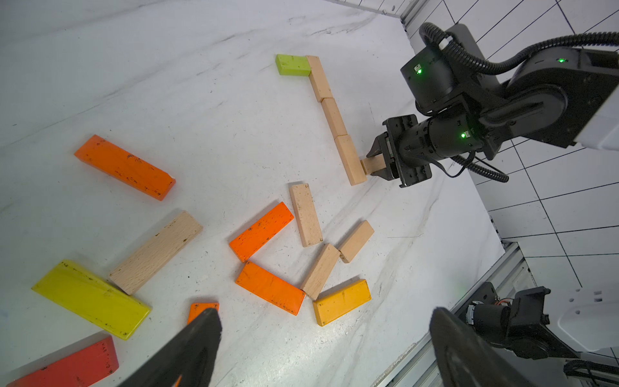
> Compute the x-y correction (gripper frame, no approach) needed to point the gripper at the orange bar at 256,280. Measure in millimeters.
77 mm to the left, 125 mm down
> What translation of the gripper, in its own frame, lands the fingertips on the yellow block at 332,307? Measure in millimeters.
20 mm to the right, 183 mm down, 143 mm forward
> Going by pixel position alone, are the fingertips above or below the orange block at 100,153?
below
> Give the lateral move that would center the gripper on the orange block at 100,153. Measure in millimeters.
239 mm to the left
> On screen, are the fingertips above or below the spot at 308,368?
above
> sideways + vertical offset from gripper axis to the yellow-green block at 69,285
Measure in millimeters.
231 mm to the left, 74 mm down
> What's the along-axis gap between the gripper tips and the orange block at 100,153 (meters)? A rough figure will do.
0.17 m
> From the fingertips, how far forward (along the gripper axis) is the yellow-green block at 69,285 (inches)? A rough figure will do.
3 in
